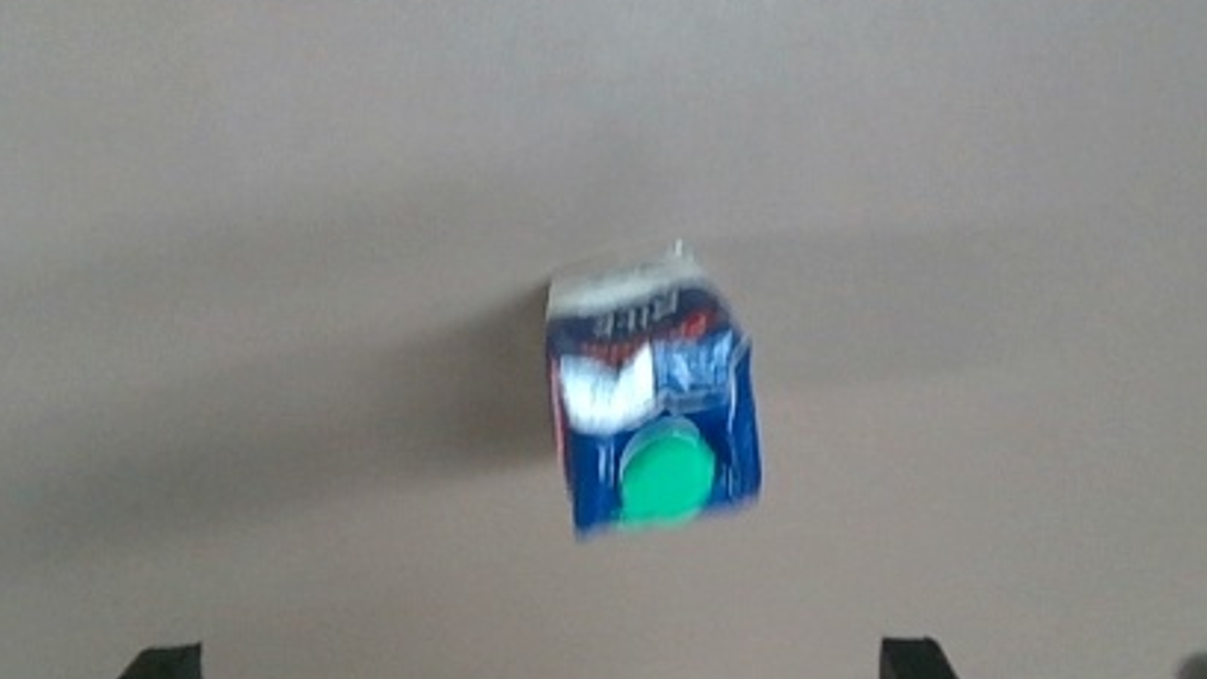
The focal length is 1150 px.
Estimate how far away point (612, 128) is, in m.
0.57
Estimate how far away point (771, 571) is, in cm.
61.0
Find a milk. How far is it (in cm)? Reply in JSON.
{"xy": [656, 402], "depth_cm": 38.9}
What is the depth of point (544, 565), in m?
0.60
